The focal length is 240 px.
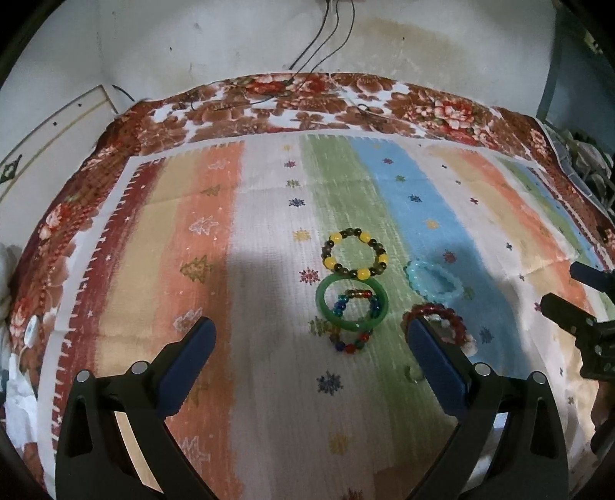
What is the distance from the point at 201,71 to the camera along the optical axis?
2.027ft

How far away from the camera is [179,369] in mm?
69

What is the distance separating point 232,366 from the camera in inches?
7.48

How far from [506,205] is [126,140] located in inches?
39.51

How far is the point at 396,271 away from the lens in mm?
264

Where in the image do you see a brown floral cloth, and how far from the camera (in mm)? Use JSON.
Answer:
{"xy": [308, 100], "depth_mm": 604}

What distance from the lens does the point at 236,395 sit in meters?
0.173

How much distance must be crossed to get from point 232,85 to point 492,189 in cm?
85.9

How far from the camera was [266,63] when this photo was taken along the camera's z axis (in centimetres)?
64.0

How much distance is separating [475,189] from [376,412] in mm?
450

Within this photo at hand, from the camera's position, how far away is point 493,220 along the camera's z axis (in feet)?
1.086

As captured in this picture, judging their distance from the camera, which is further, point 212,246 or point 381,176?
point 381,176

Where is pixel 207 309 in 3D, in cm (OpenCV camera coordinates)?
(-10.9, 5.7, 22.6)

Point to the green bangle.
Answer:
(351,304)

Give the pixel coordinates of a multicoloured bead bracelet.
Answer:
(356, 325)

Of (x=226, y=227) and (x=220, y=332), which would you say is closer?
(x=220, y=332)

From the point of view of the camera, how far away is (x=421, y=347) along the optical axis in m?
0.091

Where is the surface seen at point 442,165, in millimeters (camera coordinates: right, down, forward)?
(288, -197, 439)

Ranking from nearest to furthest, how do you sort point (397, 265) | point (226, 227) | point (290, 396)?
point (290, 396) < point (397, 265) < point (226, 227)

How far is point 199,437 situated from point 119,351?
131 millimetres
